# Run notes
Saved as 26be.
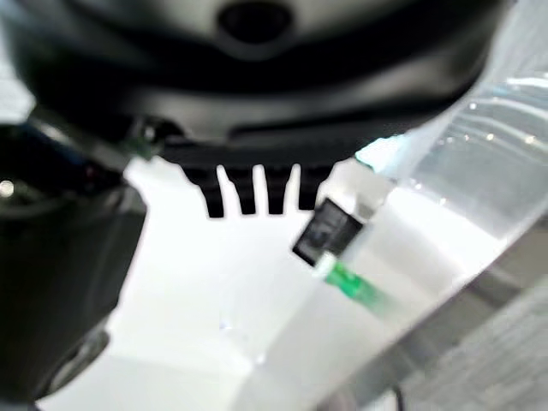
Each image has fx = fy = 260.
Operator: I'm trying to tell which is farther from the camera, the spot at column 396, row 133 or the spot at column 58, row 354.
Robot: spot at column 58, row 354
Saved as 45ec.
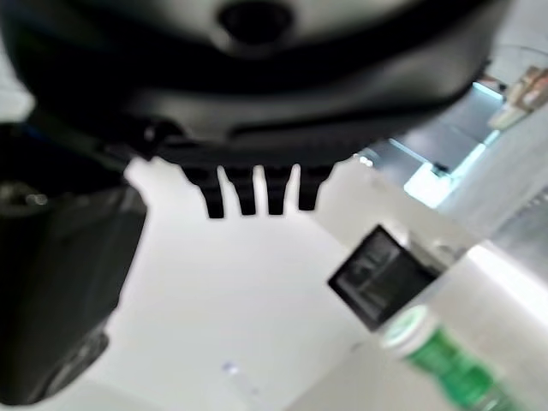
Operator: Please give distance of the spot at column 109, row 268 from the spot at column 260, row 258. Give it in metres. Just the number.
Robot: 1.04
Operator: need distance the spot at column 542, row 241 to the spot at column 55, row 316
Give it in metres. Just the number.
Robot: 0.57
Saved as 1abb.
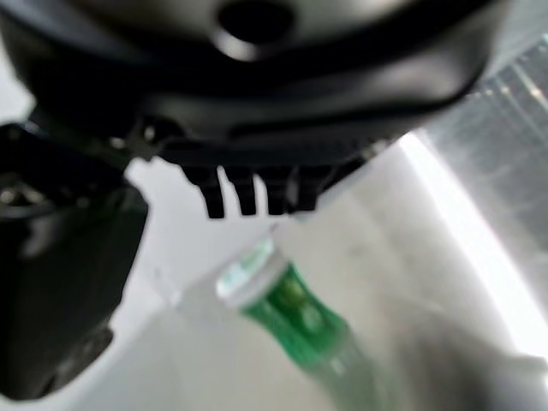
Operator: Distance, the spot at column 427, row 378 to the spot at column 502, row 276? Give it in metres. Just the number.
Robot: 0.06
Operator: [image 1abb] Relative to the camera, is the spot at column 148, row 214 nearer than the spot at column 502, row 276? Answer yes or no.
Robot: yes
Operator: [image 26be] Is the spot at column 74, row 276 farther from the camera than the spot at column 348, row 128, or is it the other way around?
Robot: spot at column 74, row 276
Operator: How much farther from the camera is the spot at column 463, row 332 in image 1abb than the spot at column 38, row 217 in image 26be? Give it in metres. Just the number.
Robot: 0.05
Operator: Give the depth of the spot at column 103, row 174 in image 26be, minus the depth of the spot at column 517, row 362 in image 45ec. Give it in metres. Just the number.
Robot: -0.18
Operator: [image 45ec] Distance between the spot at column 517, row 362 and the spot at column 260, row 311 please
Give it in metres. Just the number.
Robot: 0.86
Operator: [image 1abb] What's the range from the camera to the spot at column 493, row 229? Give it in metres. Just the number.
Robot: 0.15
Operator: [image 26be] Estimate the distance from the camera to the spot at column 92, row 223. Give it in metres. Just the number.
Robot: 0.08
